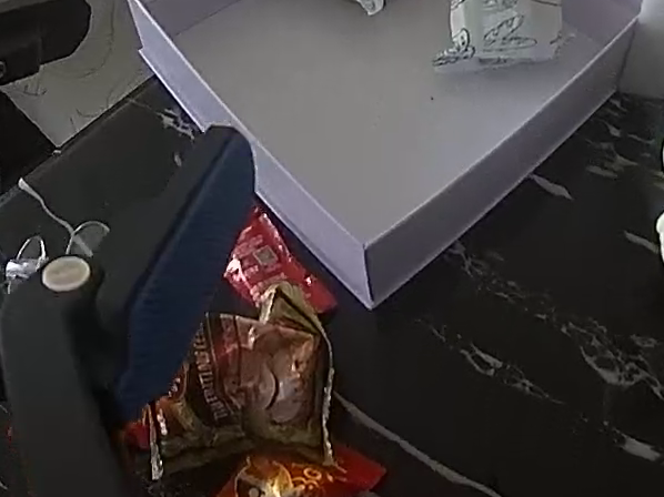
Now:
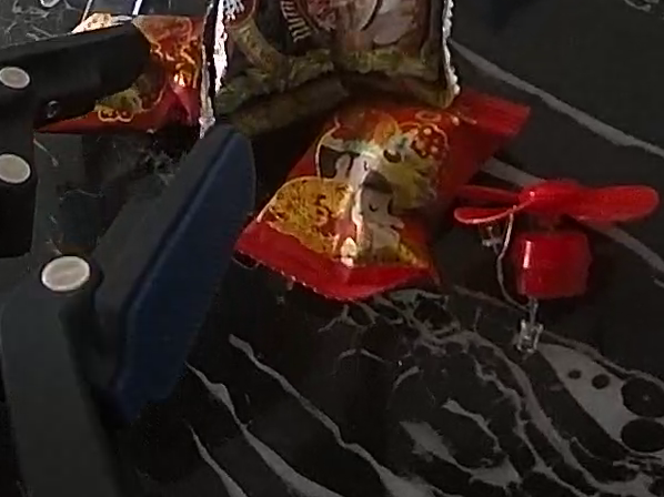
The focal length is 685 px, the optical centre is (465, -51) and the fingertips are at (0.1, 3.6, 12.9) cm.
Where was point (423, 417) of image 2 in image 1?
out of view
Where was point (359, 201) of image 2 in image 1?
out of view
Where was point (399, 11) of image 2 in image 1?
[291, 399]
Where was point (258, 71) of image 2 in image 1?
[190, 434]
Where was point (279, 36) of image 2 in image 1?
[204, 414]
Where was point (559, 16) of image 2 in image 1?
[419, 376]
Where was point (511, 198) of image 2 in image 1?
out of view
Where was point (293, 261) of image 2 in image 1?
out of view
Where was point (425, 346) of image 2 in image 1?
out of view
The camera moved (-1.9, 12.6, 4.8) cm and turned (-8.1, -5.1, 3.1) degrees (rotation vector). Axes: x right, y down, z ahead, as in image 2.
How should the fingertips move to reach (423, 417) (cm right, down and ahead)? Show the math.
Same point in image 1: out of view, so can't triangulate
Depth by eye ≈ 14.3 cm
Right of the camera ≈ -1.0 cm
Down from the camera ≈ 11.8 cm
From the fingertips = (right, down, depth) - fingertips = (-1.0, 11.8, 14.3) - (0.1, 3.6, 12.9) = (-1.1, 8.2, 1.4) cm
Between the fingers? no
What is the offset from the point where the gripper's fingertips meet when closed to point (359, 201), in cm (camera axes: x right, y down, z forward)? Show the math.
Same point in image 1: out of view, so can't triangulate
Depth by eye ≈ 15.9 cm
Right of the camera ≈ -2.6 cm
Down from the camera ≈ 6.2 cm
From the fingertips = (right, down, depth) - fingertips = (-2.6, 6.2, 15.9) - (0.1, 3.6, 12.9) = (-2.7, 2.6, 3.0) cm
Between the fingers? no
